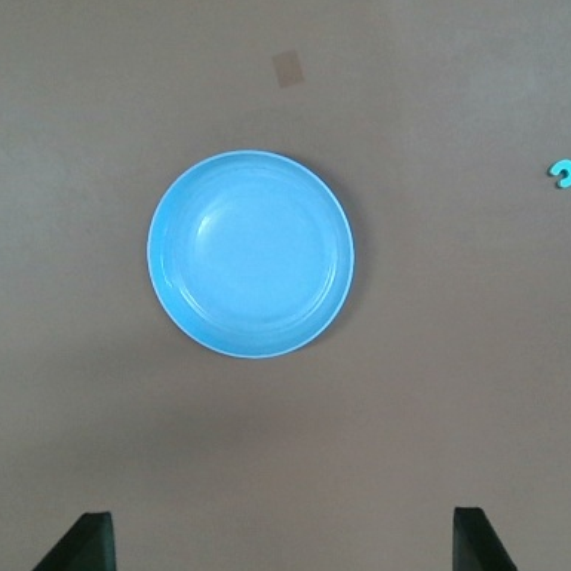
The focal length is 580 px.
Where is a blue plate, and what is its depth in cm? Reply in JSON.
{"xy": [251, 251], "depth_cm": 56.6}
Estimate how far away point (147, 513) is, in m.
0.633
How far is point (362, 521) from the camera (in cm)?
62.2
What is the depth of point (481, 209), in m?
0.555
